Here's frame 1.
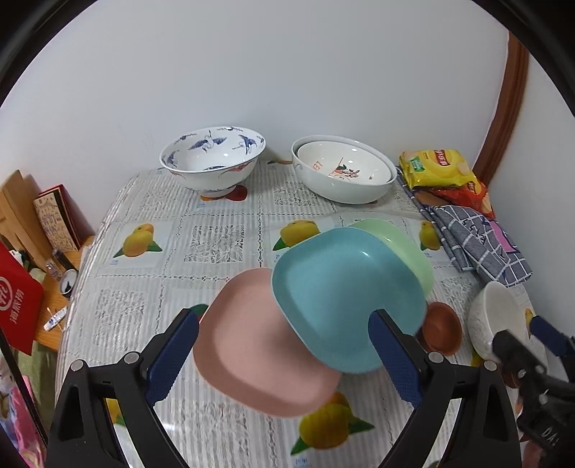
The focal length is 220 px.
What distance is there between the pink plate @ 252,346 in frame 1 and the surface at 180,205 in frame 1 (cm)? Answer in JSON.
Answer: {"result_cm": 26.1}
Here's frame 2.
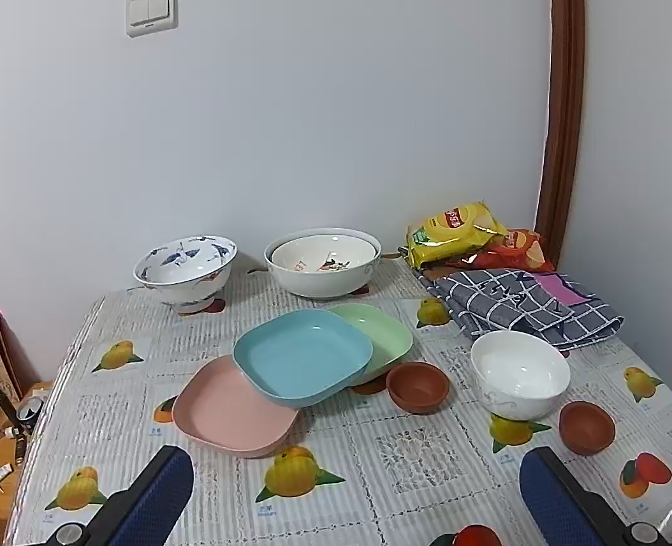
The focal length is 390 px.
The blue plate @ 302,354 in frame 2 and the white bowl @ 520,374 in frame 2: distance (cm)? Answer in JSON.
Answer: {"result_cm": 26.9}
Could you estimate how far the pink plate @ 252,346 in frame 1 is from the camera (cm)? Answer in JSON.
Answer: {"result_cm": 21.0}
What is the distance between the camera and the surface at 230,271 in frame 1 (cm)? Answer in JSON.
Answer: {"result_cm": 26.6}
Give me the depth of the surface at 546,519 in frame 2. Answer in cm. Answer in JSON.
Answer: {"result_cm": 7.7}
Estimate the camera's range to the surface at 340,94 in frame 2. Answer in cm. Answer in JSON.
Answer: {"result_cm": 66.0}
